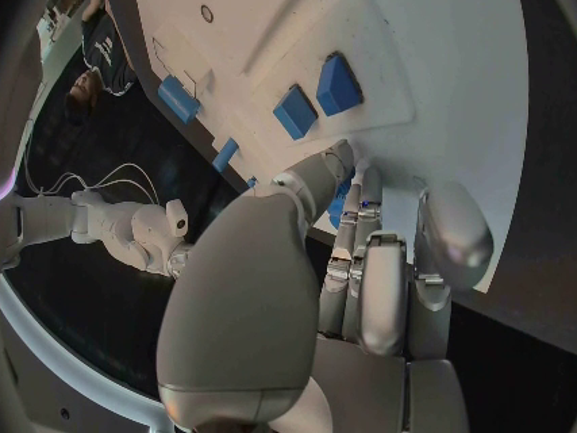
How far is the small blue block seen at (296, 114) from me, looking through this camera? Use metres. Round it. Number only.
0.10

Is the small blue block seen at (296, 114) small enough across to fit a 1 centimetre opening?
no

